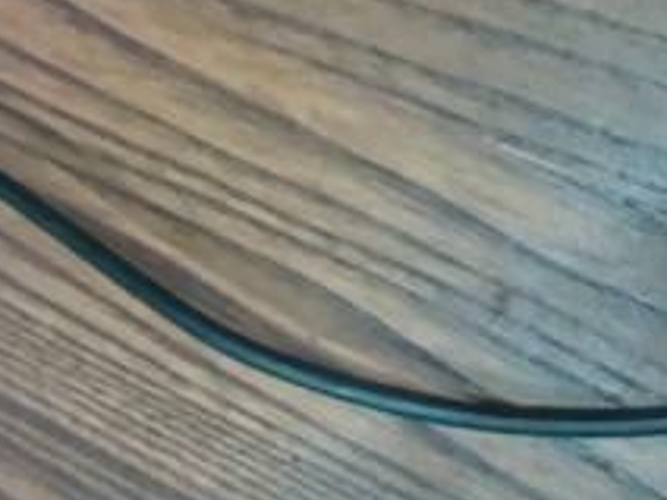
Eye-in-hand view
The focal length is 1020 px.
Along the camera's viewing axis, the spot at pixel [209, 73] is 18.0 centimeters out.
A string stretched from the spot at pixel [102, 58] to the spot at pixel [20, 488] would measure 7.6 centimeters.
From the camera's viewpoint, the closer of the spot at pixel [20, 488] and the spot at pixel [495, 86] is the spot at pixel [495, 86].
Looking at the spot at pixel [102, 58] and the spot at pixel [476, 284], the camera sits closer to the spot at pixel [476, 284].
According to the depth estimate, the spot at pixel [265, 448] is 17.4 centimeters from the camera.
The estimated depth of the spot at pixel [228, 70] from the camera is 17.9 centimeters.
